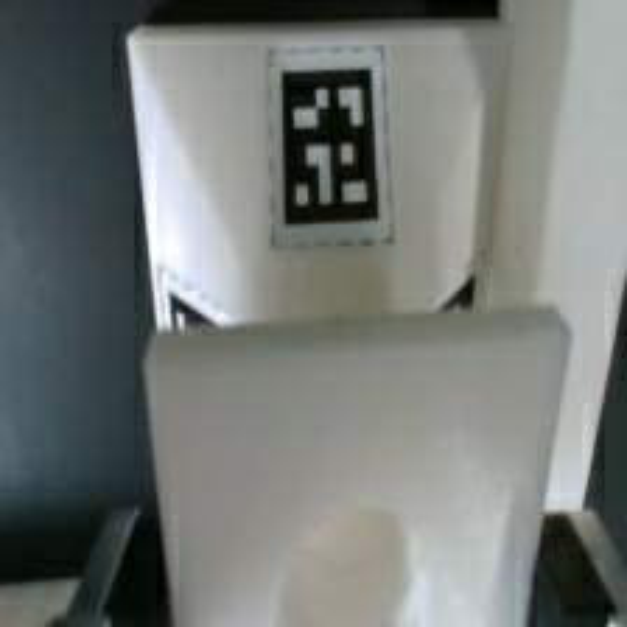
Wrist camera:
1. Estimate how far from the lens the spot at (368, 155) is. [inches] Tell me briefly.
Seen from the camera, the spot at (368, 155) lies at a depth of 4.0 in.
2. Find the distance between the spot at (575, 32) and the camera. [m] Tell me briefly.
The depth of the spot at (575, 32) is 0.087 m.
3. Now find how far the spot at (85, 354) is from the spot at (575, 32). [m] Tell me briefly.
Going straight from the spot at (575, 32) to the spot at (85, 354) covers 0.125 m.
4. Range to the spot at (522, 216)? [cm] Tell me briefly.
From the viewpoint of this photo, the spot at (522, 216) is 9.9 cm away.
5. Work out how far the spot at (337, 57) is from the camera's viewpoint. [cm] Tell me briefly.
The range from the camera to the spot at (337, 57) is 9.9 cm.
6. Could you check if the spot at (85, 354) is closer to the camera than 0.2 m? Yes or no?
Yes.
